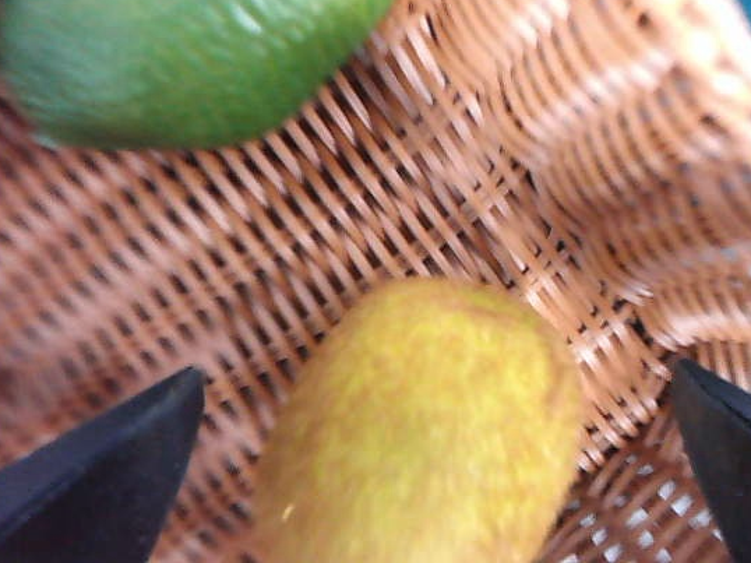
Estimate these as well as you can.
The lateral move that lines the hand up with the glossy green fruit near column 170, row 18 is 5 cm to the left.
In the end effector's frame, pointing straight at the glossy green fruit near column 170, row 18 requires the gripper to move up.
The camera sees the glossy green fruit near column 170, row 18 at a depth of 11 cm.
